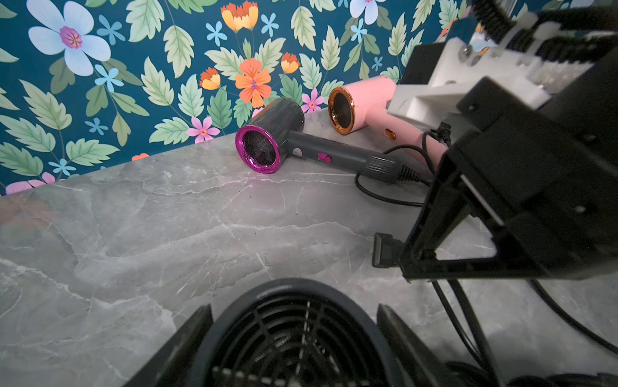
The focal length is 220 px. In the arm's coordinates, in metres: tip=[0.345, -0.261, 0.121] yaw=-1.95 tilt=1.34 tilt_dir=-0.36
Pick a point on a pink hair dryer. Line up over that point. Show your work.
Pink hair dryer: at (357, 101)
Spot straight below the gripper: (308, 381)
Error right in the image ≈ 0.094 m
Error up in the image ≈ 0.324 m
Image right, in the arm's axes = (cos(yaw), sin(yaw)) = (cos(-1.95), sin(-1.95)) = (-0.370, -0.929)
Image up, in the arm's axes = (-sin(yaw), cos(yaw)) = (0.929, -0.370)
Move = error right · image right + error up · image up = 0.094 · (-0.370, -0.929) + 0.324 · (0.929, -0.370) = (0.266, -0.207) m
Goal = tip + move = (0.345, -0.261) + (0.266, -0.207) = (0.611, -0.468) m
Length of the move = √(0.266² + (-0.207)²) = 0.337 m
Already lined up (within 0.02 m)? 0.337 ≥ 0.02, so no
